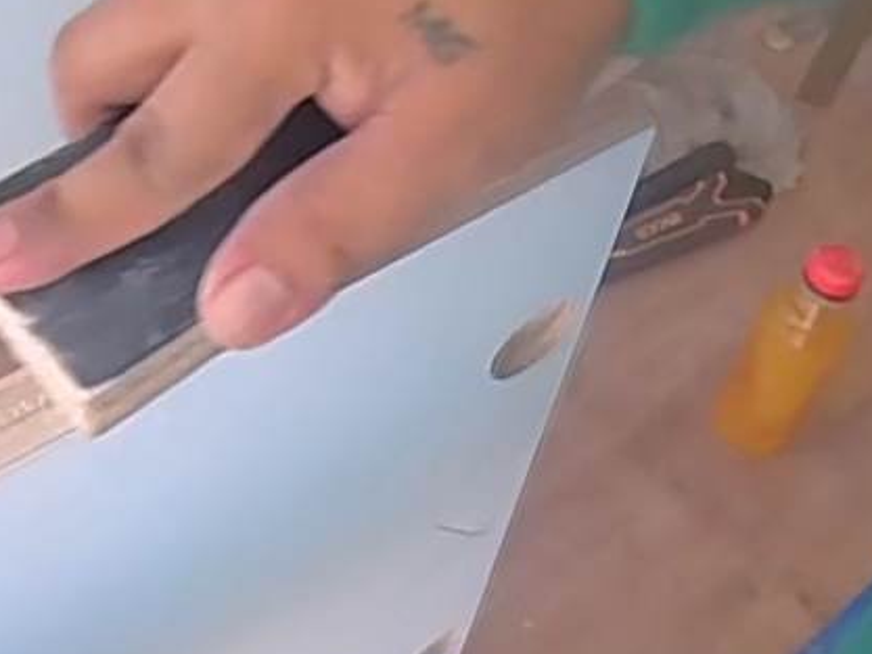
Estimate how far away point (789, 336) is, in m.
0.699
